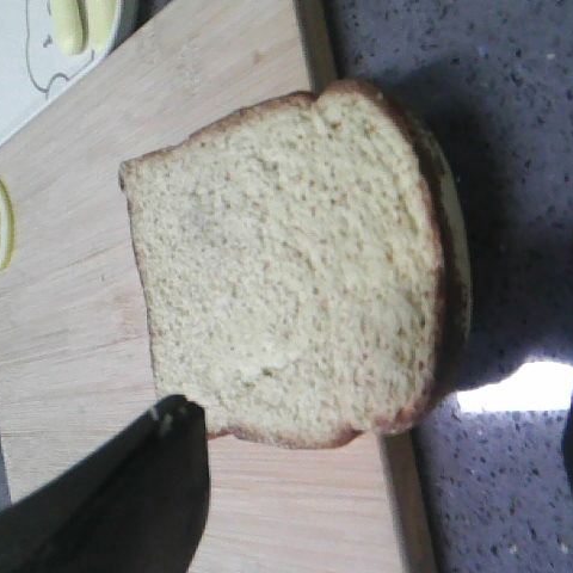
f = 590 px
(1) What is the depth gap between the gripper fingertips and the bread at pixel x=300, y=241, along the approach direction only?
Options: 78 mm | 16 mm | 36 mm
Solution: 78 mm
(2) Where's the bread at pixel x=300, y=241 relative to the claw, left or right?
Options: right | left
Solution: left
(3) What's the left-right separation from the fingertips to the cutting board at pixel x=338, y=510? No need to be exact.
Solution: left by 15 mm
(4) wrist camera: gripper needs up or down to point at the bread at pixel x=300, y=241?
Options: up | down
Solution: up
(5) How far forward is the cutting board at pixel x=338, y=510, measured from the fingertips along where the gripper points?
Options: 112 mm | 66 mm
Solution: 66 mm
